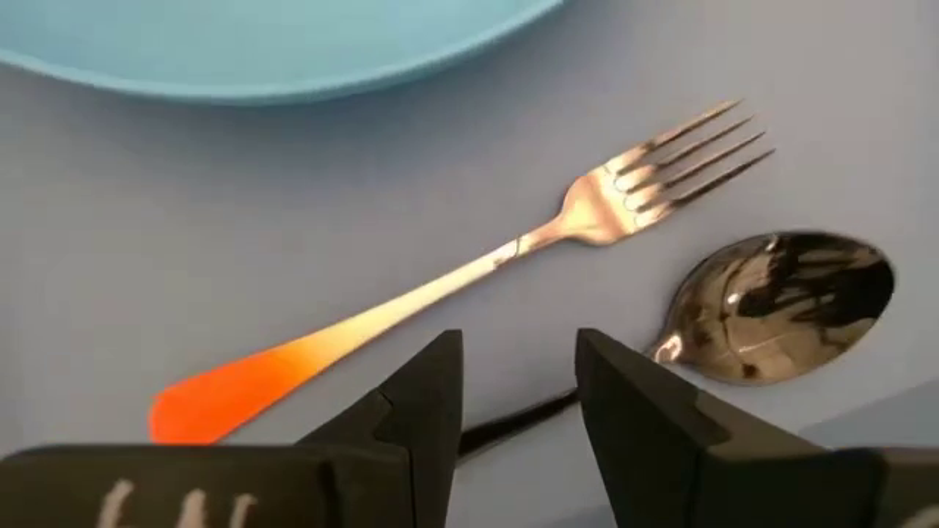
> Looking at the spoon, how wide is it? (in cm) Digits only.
5.5
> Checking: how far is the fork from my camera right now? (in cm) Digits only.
12.9
